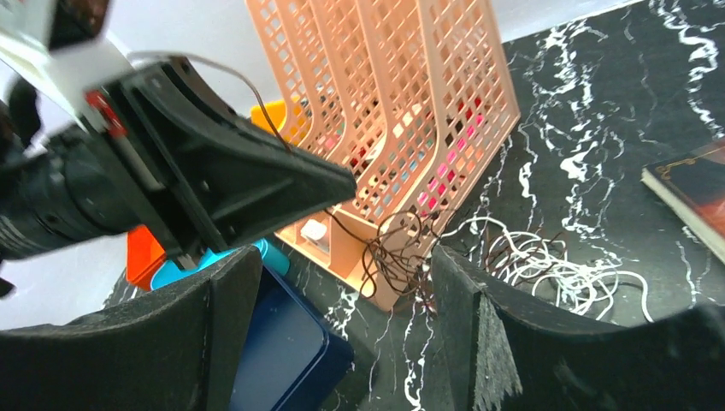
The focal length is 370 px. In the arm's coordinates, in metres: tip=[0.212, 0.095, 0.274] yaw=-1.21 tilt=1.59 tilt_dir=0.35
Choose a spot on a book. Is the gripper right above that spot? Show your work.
Book: pixel (686, 179)
Spot straight below the gripper: (499, 401)
Offset right in the image ≈ 0.216 m
Offset up in the image ≈ 0.155 m
Image right, in the arm's axes = (cos(yaw), sin(yaw)) = (cos(-1.21), sin(-1.21)) = (0.353, -0.936)
Image up, in the arm's axes = (-sin(yaw), cos(yaw)) = (0.936, 0.353)
Move = offset right × image right + offset up × image up = 0.216 × (0.353, -0.936) + 0.155 × (0.936, 0.353) = (0.221, -0.147) m
New position = tip + move = (0.212, 0.095) + (0.221, -0.147) = (0.433, -0.052) m
Distance to move = √(0.221² + (-0.147)²) = 0.265 m
Lined up (within 0.02 m)? 0.265 ≥ 0.02, so no
